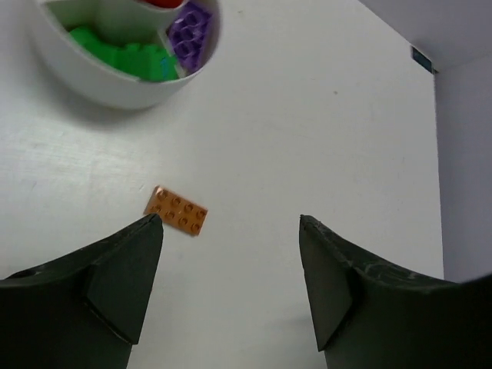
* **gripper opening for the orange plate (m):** 0.031
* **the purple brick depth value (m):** 0.264
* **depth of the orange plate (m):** 0.325
